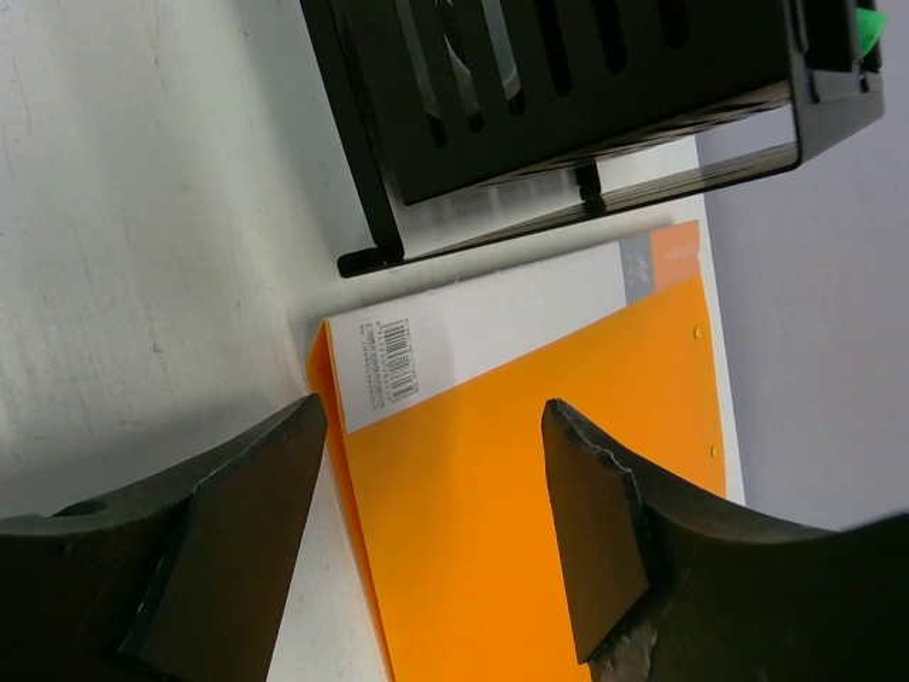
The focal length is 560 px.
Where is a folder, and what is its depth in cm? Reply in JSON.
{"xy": [436, 382], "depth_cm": 19.2}
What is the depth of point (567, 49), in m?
0.120
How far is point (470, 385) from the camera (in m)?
0.205
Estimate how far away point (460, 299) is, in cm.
19.9
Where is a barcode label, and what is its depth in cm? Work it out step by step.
Pixel: (387, 340)
Opposite edges: (383, 323), (395, 402)
Size in pixels = √((395 − 383)² + (402 − 323)²) = 80 px
Actual size ≈ 2.6 cm
Distance from the camera = focal length × actual size / size in pixels = 560 × 2.6 / 80 = 18.2 cm
